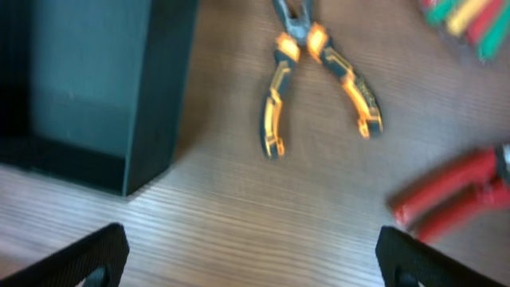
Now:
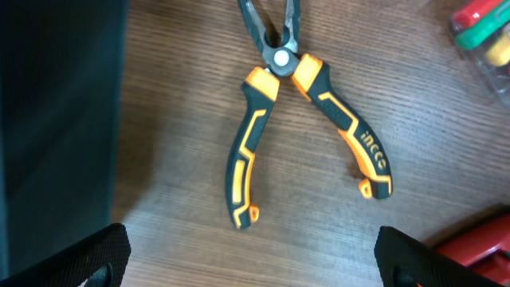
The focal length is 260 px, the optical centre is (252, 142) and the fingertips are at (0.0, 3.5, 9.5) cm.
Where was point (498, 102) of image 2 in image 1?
[461, 65]
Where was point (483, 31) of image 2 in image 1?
[439, 11]
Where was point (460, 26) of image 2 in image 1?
[425, 9]
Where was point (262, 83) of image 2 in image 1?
[286, 47]
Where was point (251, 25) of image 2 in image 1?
[277, 4]
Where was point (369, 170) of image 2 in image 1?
[364, 111]
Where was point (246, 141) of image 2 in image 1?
[275, 86]
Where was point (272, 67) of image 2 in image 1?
[294, 38]
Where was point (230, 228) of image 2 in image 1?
[262, 165]
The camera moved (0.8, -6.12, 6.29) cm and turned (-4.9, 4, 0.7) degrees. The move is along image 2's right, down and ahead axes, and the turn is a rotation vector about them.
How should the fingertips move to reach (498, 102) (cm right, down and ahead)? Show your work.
Match in image 1: (461, 65)
Lens distortion: small
Without the rotation = (461, 65) rotated by (4.9, -4, -0.7) degrees = (437, 42)
Shift in x = 437 − 498 = -61 px
Pixels from centre = 437 − 252 = 185 px
Depth = (focal length × move right − pixels from centre × move ahead) ÷ shift = (260 × 0.8 − 185 × 6.29) ÷ (-61) = (208 − 1163.65) ÷ (-61) = -955.65 ÷ (-61) = 15.7 cm
Right of the camera ≈ 15.1 cm
Down from the camera ≈ -2.5 cm
Offset = (right, down, depth) − fingertips = (15.1, -2.5, 15.7) − (0.0, 3.5, 9.5) = (15.1, -6.0, 6.2) cm
If I closed now, would that point be between the fingertips? no
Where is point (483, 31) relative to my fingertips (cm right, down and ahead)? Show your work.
Match in image 1: (439, 11)
Lens distortion: small
Without the rotation = (439, 11) rotated by (4.9, -4, -0.7) degrees = (419, -13)
Shift in x = 419 − 483 = -64 px
Pixels from centre = 419 − 252 = 167 px
Depth = (focal length × move right − pixels from centre × move ahead) ÷ shift = (260 × 0.8 − 167 × 6.29) ÷ (-64) = (208 − 1050.43) ÷ (-64) = -842.43 ÷ (-64) = 13.2 cm
Right of the camera ≈ 11.9 cm
Down from the camera ≈ -5.7 cm
Offset = (right, down, depth) − fingertips = (11.9, -5.7, 13.2) − (0.0, 3.5, 9.5) = (11.9, -9.2, 3.7) cm
If I closed now, would that point be between the fingertips? no
